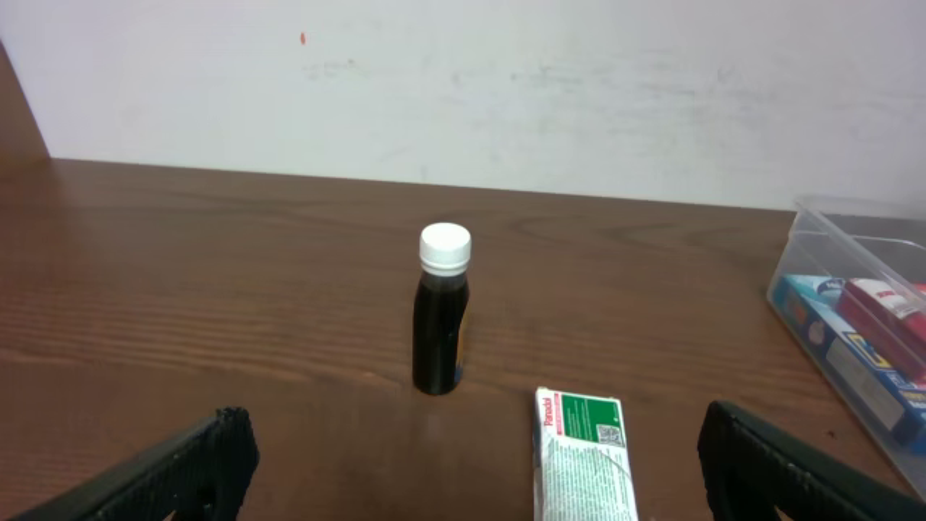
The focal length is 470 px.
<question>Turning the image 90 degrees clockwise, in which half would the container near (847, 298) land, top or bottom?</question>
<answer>bottom</answer>
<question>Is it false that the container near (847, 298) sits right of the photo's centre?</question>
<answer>no</answer>
